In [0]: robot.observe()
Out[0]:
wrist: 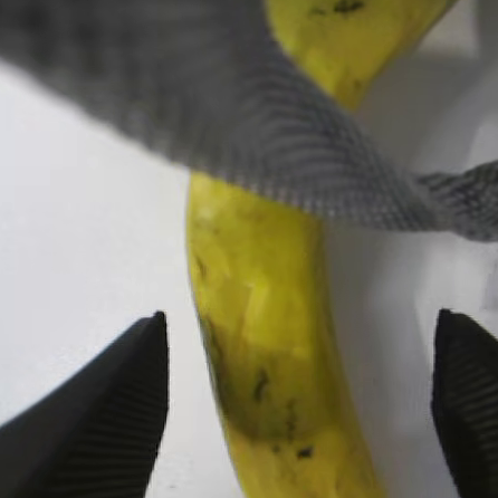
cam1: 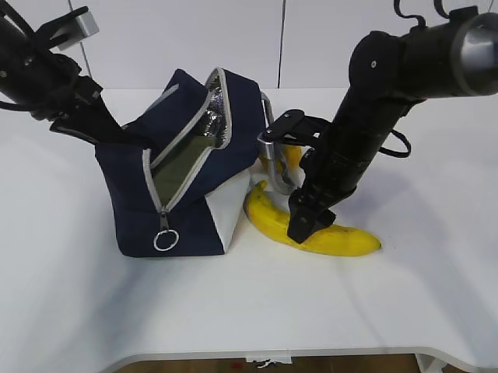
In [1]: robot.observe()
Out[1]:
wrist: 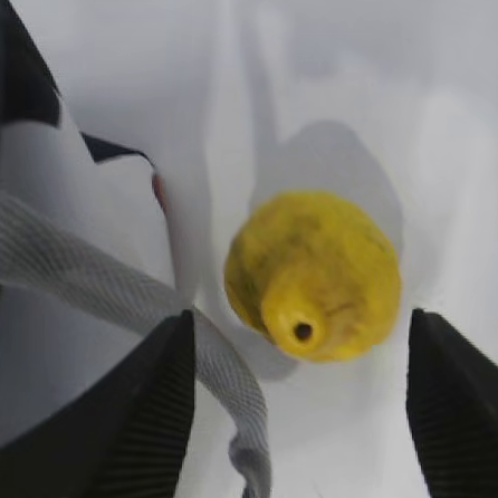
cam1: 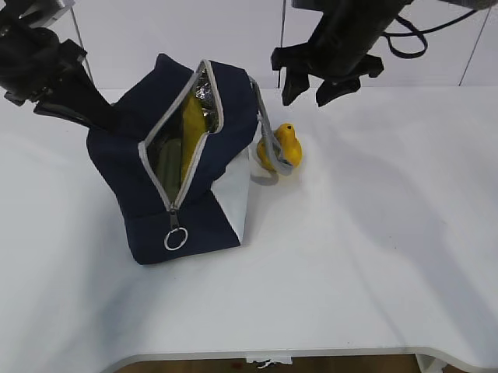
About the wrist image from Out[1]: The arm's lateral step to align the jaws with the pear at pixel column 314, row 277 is 7 millimeters to the right.
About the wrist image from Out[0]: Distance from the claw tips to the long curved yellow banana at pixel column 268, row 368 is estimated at 8 millimeters.
